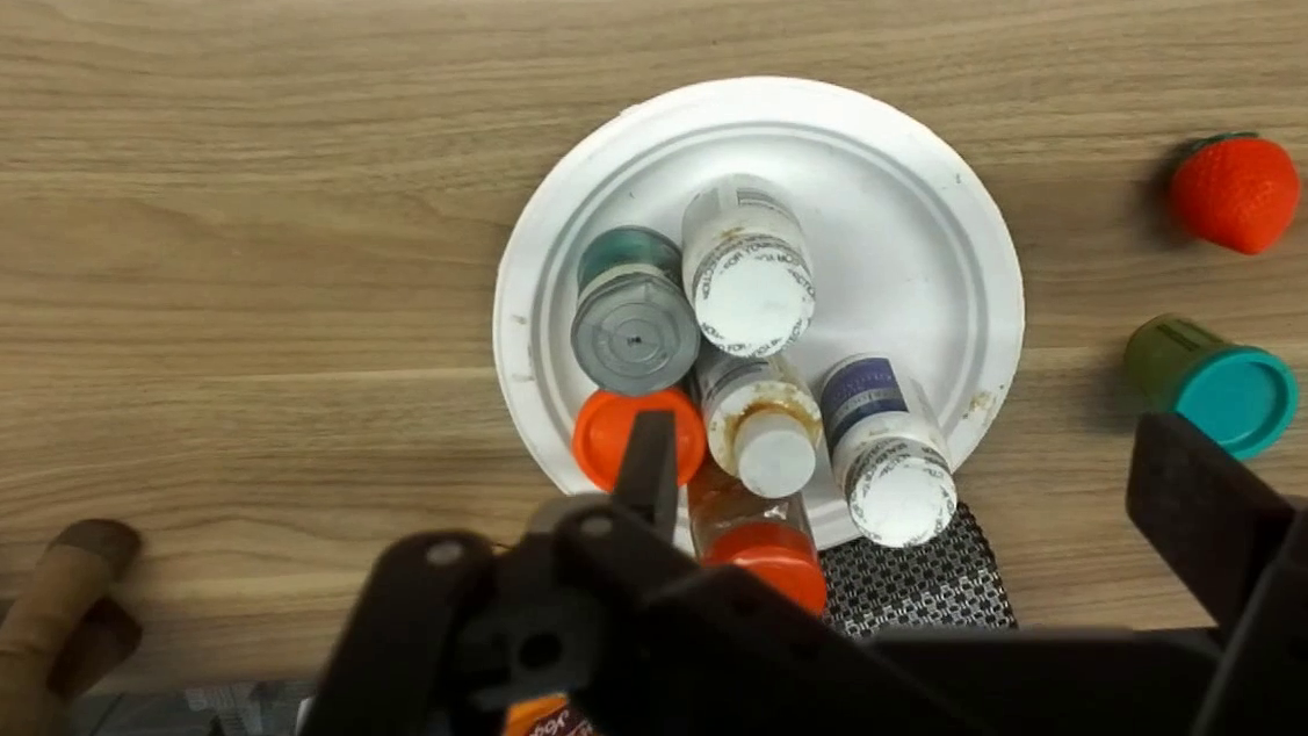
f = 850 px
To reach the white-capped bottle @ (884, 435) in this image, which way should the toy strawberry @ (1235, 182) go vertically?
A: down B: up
A

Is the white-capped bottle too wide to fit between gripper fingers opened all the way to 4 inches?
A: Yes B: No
B

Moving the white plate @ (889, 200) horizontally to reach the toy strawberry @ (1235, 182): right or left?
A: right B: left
A

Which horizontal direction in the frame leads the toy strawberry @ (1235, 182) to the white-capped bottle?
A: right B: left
B

